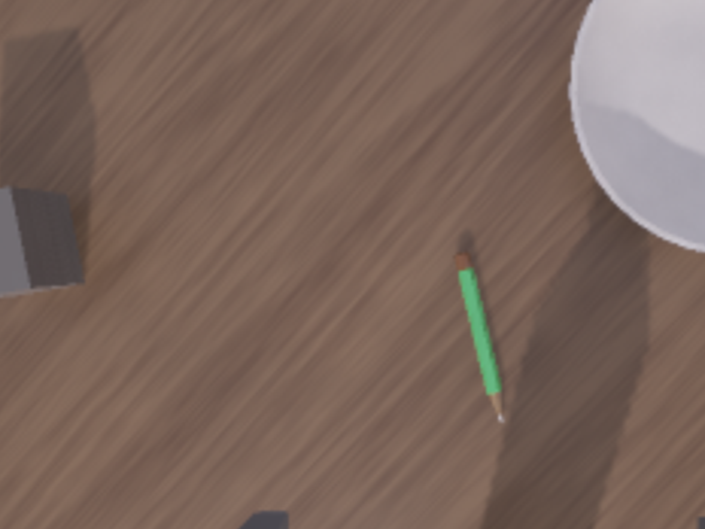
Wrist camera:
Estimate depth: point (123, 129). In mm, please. Relative to the camera, point (123, 129) sits at a depth of 430 millimetres.
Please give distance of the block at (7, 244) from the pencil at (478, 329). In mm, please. Going straight from the block at (7, 244) to the pencil at (478, 329) covers 230 millimetres.
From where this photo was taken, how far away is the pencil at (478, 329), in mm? From the look of it, the pencil at (478, 329) is 394 millimetres from the camera.
